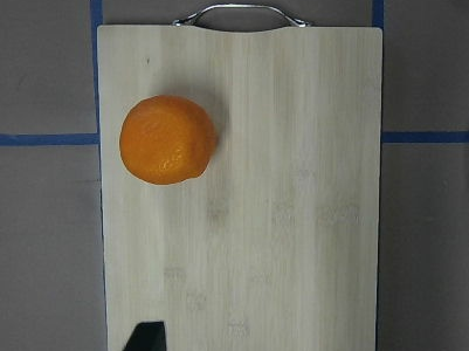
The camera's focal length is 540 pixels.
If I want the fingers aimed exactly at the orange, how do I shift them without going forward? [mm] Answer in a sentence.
Shift 94 mm to the left and 39 mm up.

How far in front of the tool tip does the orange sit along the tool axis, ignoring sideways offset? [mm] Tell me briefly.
Roughly 226 mm ahead of the tips.

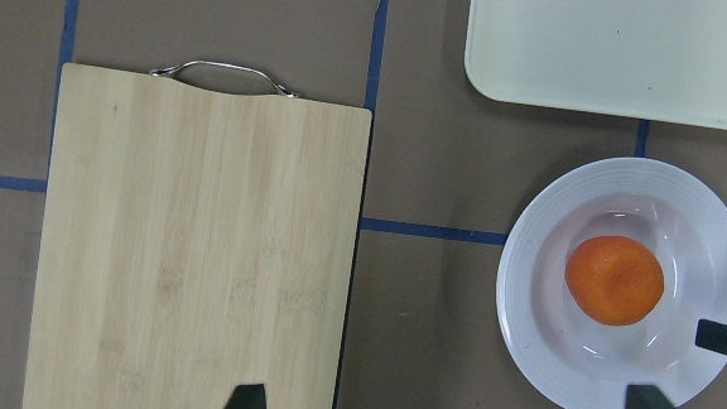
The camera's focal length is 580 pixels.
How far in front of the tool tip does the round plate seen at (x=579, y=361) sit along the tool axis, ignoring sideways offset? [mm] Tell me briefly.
Roughly 330 mm ahead of the tips.

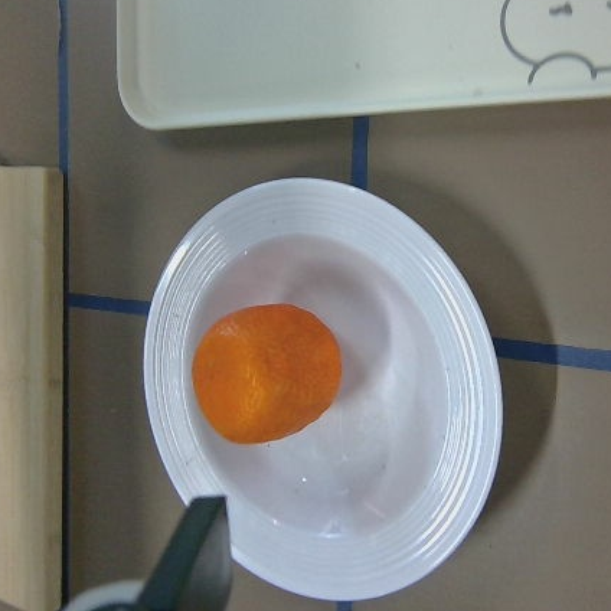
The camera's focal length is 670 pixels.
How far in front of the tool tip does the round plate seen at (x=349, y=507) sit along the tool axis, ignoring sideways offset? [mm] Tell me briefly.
Roughly 203 mm ahead of the tips.

